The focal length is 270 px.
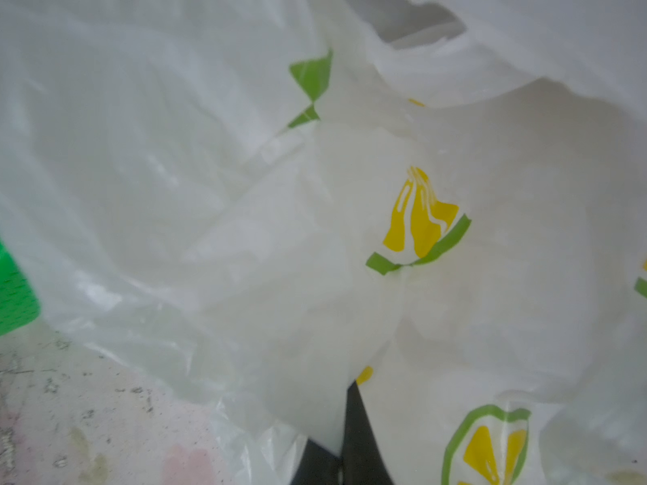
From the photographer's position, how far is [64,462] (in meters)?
0.26

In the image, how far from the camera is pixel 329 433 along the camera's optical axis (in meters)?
0.07

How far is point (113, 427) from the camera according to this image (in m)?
0.24

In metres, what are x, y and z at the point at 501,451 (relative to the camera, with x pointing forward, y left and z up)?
(0.167, -0.112, -0.123)

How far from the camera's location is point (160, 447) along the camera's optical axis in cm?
23.3

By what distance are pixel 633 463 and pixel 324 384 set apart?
0.19 m

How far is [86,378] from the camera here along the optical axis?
0.25 m

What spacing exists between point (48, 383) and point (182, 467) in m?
0.15

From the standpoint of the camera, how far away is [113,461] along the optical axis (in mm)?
244

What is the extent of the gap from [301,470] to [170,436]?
23.1cm

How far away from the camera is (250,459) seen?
0.21 m

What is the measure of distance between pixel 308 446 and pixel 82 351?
0.28 meters

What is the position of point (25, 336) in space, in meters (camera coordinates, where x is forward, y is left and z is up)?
(0.263, 0.272, -0.080)

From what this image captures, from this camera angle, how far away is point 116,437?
243mm

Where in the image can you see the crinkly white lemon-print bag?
(245, 209)
